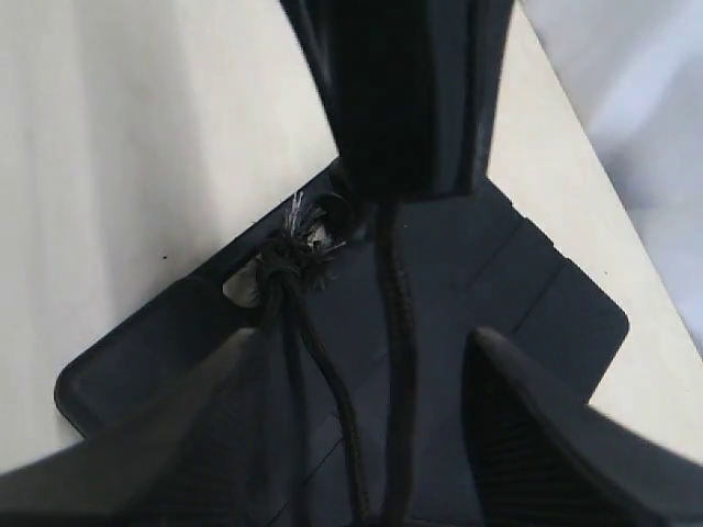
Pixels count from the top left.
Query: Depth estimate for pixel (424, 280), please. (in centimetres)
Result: The camera is 31.1 cm from pixel (424, 280).
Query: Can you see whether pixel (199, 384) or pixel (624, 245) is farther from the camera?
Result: Probably pixel (624, 245).
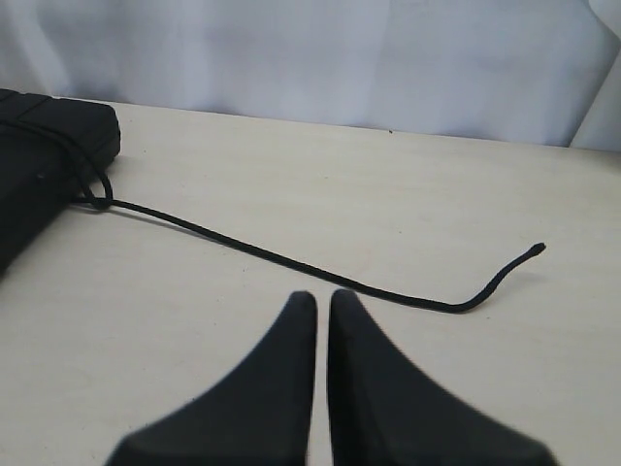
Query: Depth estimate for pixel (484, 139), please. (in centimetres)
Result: The camera is 73.1 cm from pixel (484, 139).
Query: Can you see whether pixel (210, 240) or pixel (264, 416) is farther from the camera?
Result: Probably pixel (210, 240).
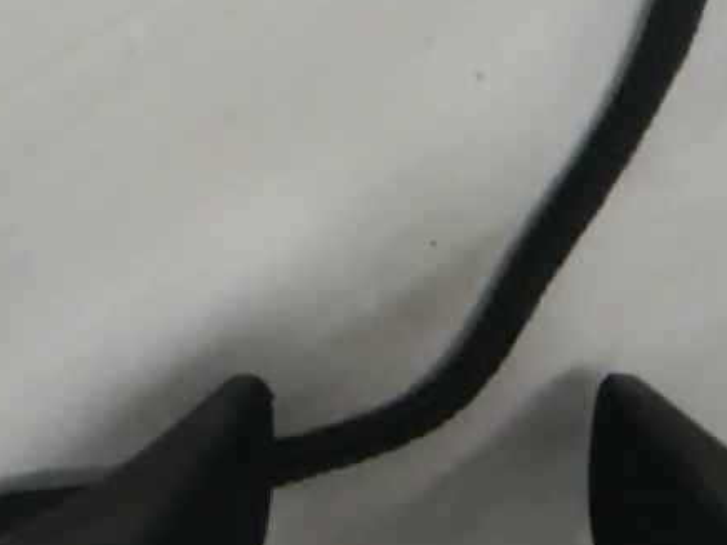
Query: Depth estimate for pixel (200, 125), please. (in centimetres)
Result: The camera is 12.6 cm from pixel (200, 125).
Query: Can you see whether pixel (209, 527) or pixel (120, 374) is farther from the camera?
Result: Probably pixel (120, 374).
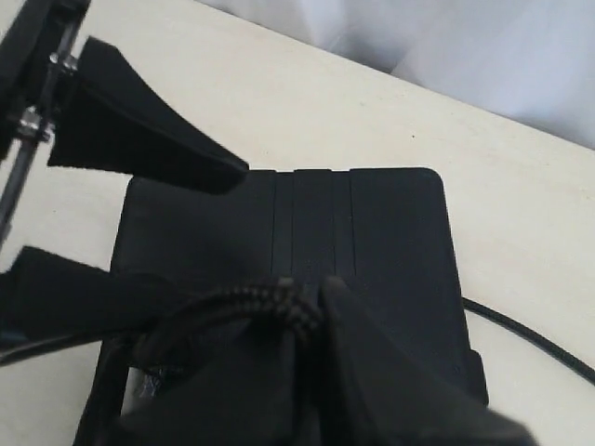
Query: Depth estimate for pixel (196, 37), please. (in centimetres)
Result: The camera is 48.0 cm from pixel (196, 37).
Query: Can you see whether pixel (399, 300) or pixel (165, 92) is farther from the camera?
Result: Probably pixel (165, 92).
